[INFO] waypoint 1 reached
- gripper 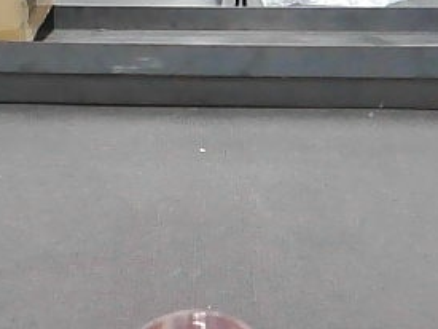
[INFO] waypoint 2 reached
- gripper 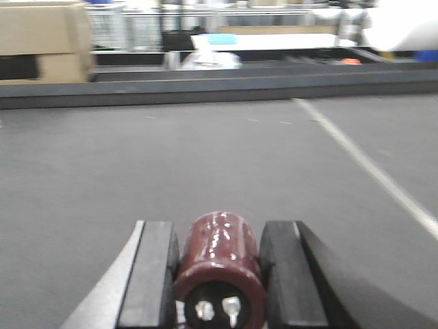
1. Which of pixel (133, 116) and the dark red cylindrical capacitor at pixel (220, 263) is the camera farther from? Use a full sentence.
Of the pair pixel (133, 116) and the dark red cylindrical capacitor at pixel (220, 263), the one farther out is pixel (133, 116).
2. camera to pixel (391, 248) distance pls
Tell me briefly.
The camera is separated from pixel (391, 248) by 53.4 centimetres.
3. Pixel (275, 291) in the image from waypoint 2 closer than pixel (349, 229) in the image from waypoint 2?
Yes.
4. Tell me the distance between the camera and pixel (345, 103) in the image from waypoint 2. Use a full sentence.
Pixel (345, 103) in the image from waypoint 2 has a depth from the camera of 105.6 centimetres.
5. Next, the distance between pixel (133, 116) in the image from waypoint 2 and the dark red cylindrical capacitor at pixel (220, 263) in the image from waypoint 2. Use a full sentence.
Pixel (133, 116) in the image from waypoint 2 and the dark red cylindrical capacitor at pixel (220, 263) in the image from waypoint 2 are 94.3 centimetres apart.
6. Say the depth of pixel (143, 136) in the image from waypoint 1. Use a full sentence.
In camera coordinates, pixel (143, 136) in the image from waypoint 1 has a depth of 82.9 centimetres.
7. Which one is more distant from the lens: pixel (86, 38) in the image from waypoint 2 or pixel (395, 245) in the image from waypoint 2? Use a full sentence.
From the camera's viewpoint, the farther of pixel (86, 38) in the image from waypoint 2 and pixel (395, 245) in the image from waypoint 2 is pixel (86, 38) in the image from waypoint 2.
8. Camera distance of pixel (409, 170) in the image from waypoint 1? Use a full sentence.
The image puts pixel (409, 170) in the image from waypoint 1 at a depth of 77.3 centimetres.
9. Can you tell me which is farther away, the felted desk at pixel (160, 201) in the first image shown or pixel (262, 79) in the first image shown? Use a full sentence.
Ranking the felted desk at pixel (160, 201) in the first image shown and pixel (262, 79) in the first image shown by depth, the farther comes out as pixel (262, 79) in the first image shown.
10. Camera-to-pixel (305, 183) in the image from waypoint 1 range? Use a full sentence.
The image puts pixel (305, 183) in the image from waypoint 1 at a depth of 74.9 centimetres.
